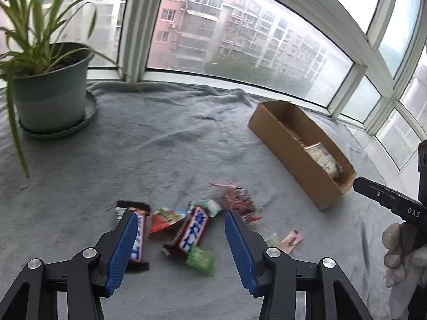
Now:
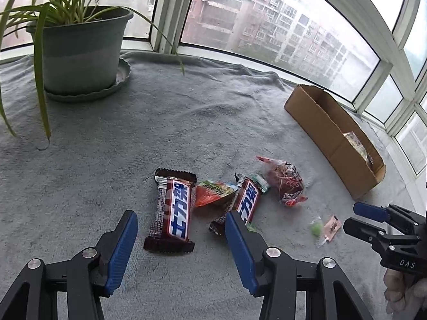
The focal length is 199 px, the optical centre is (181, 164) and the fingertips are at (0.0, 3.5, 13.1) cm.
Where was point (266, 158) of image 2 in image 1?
[217, 184]
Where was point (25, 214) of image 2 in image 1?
[15, 242]
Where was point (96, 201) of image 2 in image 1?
[70, 230]
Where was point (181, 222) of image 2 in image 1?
[136, 247]
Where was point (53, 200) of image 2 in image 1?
[36, 230]
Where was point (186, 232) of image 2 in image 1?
[141, 255]
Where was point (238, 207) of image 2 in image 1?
[186, 232]
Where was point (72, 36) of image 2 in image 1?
[39, 85]
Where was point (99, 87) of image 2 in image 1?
[69, 125]
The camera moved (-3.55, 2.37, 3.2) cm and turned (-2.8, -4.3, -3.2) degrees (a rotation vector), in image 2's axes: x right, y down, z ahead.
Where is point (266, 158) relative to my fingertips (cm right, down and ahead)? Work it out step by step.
Same point in image 1: (217, 184)
Lens distortion: too large to triangulate
Depth by eye ≈ 22.0 cm
Right of the camera ≈ 10.1 cm
Down from the camera ≈ -0.6 cm
From the fingertips = (right, down, depth) − fingertips = (10.1, -0.6, 22.0) − (0.0, 3.5, 13.1) = (10.1, -4.1, 8.9) cm
Between the fingers? no
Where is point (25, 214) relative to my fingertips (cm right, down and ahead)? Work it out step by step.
Same point in image 1: (15, 242)
Lens distortion: too large to triangulate
Depth by eye ≈ 13.7 cm
Right of the camera ≈ -14.5 cm
Down from the camera ≈ 4.6 cm
From the fingertips = (right, down, depth) − fingertips = (-14.5, 4.6, 13.7) − (0.0, 3.5, 13.1) = (-14.5, 1.1, 0.6) cm
Between the fingers? no
